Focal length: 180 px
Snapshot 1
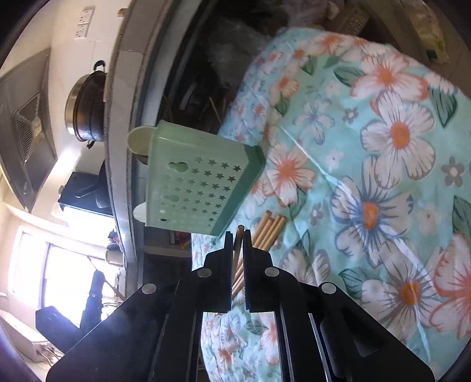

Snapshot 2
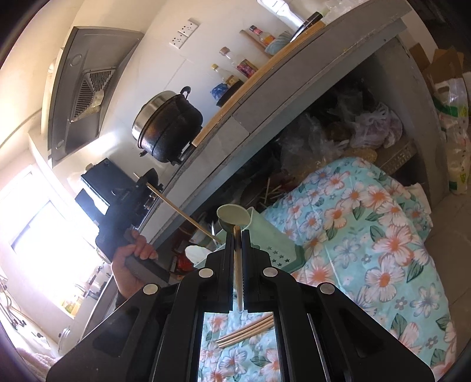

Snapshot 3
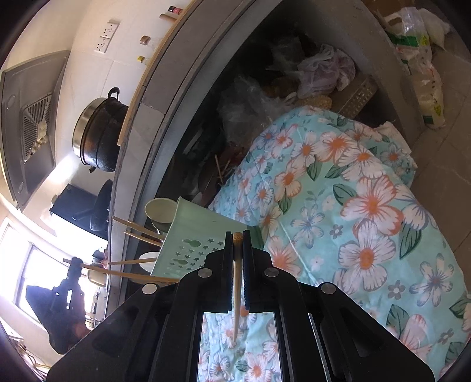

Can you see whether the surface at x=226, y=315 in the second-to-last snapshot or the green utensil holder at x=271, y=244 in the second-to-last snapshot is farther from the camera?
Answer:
The surface at x=226, y=315 in the second-to-last snapshot
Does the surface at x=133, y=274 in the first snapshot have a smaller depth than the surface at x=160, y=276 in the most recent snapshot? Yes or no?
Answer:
No
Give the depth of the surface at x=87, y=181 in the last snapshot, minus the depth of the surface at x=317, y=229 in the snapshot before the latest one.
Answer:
62.6 centimeters
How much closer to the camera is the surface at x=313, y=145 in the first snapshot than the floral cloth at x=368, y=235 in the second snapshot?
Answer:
7.8 centimeters
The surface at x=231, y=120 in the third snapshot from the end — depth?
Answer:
36.6 centimeters
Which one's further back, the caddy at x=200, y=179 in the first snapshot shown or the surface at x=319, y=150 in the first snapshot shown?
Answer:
The caddy at x=200, y=179 in the first snapshot shown
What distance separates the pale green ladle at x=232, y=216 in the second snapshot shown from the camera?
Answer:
31.9 centimeters
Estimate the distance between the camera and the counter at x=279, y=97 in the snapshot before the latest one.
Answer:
30.6 centimeters
